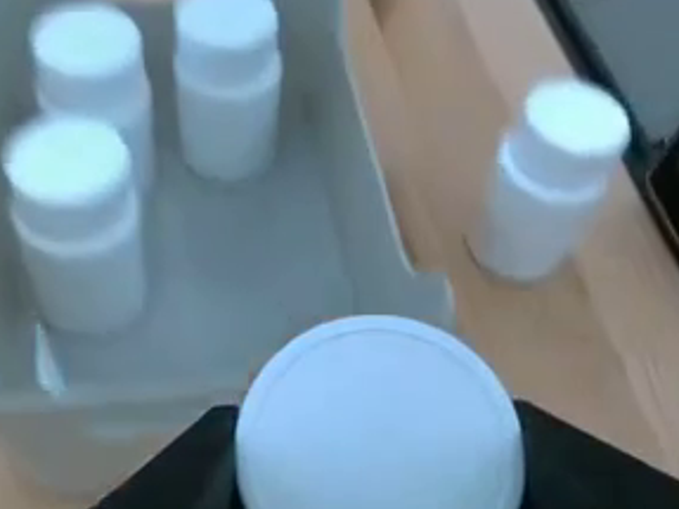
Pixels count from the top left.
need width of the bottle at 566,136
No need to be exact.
I'd put it at 38 mm.
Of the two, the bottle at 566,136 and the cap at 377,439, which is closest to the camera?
The cap is closest.
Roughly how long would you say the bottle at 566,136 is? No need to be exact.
Roughly 76 mm at its longest.
